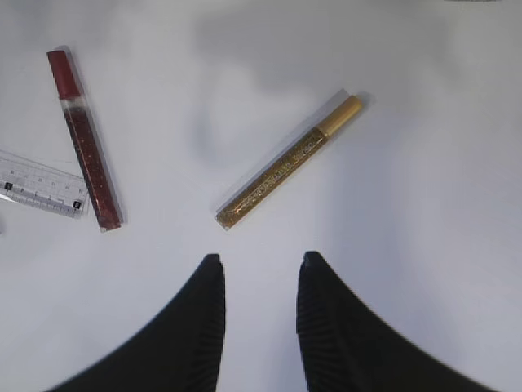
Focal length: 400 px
Input: Looking from the camera, on which side of the gold glitter glue pen at (307, 146) would you find the red glitter glue pen at (75, 108), left or right?
[a] right
[b] left
Output: [b]
Input: If the gripper slid straight sideways into the ruler at (37, 185), which side of the ruler at (37, 185), as the camera sees it, would not take the hit, left or right?
[a] right
[b] left
Output: [b]
Input: If the image were spun half a turn in its own plane, would the gold glitter glue pen at (307, 146) lie to the right or left of the red glitter glue pen at (75, 108)?
[a] right
[b] left
Output: [b]
